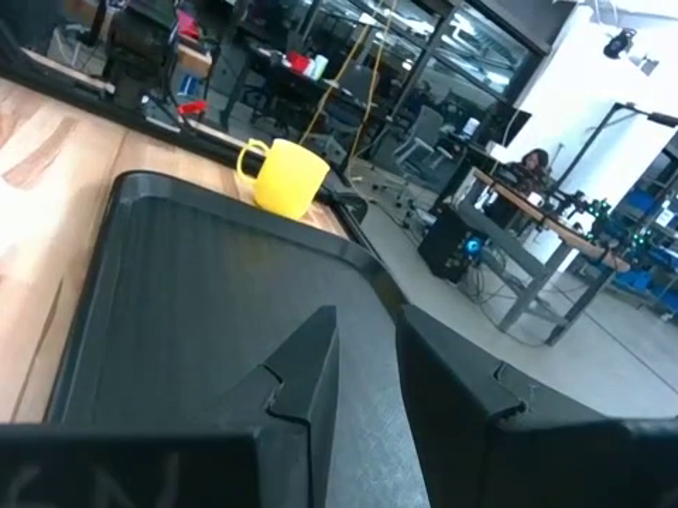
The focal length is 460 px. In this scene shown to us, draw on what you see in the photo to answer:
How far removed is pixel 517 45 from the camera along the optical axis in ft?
15.188

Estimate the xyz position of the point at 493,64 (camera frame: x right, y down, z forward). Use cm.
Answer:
(156.7, -192.7, 466.7)

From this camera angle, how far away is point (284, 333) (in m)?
0.407

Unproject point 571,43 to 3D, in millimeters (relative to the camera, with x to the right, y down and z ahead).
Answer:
(2280, -2073, 4509)

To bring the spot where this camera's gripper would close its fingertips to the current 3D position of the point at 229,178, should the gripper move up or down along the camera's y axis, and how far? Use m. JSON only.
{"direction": "up", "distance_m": 0.131}

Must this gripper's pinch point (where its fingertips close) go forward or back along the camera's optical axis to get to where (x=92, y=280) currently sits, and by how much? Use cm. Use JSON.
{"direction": "forward", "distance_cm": 20.6}

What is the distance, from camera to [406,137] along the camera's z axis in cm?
456.9

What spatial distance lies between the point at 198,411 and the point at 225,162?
0.516m

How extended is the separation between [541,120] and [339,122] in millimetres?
2053

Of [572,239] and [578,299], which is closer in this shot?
[572,239]

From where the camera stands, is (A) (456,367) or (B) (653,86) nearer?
(A) (456,367)

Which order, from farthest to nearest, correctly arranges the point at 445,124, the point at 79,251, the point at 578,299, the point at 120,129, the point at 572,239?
the point at 445,124
the point at 578,299
the point at 572,239
the point at 120,129
the point at 79,251

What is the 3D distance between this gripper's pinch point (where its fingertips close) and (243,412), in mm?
54

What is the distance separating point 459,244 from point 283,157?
2942 millimetres

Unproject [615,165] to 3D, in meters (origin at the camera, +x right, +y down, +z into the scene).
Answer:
(2.237, -0.716, 3.739)

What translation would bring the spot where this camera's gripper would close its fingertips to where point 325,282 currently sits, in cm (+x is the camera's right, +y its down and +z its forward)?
(-2.5, 1.6, 43.0)

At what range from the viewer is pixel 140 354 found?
302 mm

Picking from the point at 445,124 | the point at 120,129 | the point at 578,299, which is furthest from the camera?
the point at 445,124

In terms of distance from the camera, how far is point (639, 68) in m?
4.161

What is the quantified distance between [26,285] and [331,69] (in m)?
3.922

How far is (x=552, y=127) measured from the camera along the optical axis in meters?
4.501

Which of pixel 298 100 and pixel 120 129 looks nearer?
pixel 120 129

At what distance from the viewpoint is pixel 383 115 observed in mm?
4477

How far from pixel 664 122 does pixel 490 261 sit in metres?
1.768

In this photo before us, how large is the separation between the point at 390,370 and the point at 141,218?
0.287 metres

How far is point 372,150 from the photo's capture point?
15.164ft

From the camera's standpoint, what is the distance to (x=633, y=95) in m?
4.187
